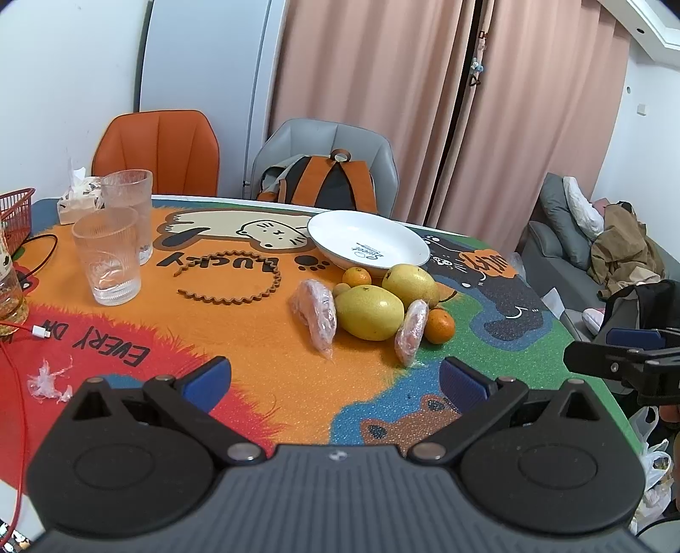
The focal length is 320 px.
Q1. Of the white plate and the yellow fruit at (369, 312), which sits deeper in the scene?
A1. the white plate

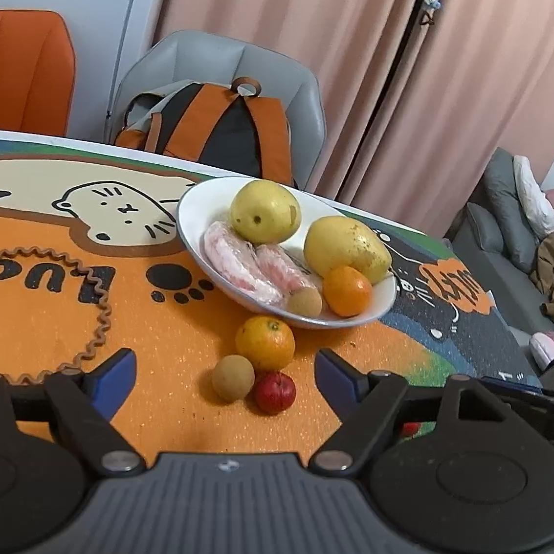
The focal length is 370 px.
Q2. Of the backpack at (237, 130) and the small round tan-brown fruit at (234, 373), which sits deeper in the scene?
A2. the backpack

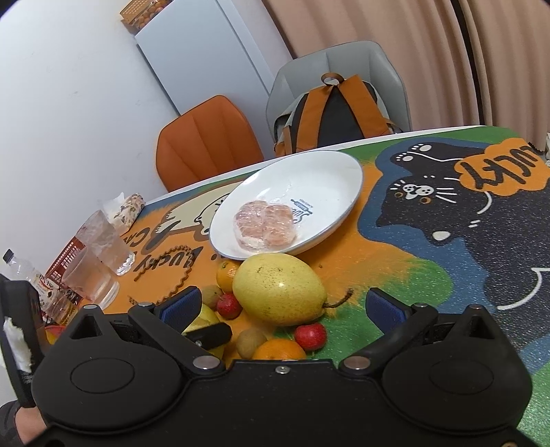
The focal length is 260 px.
Q3. Of the small orange at (275, 348) and the white plate, which sits deeper in the scene?
A3. the white plate

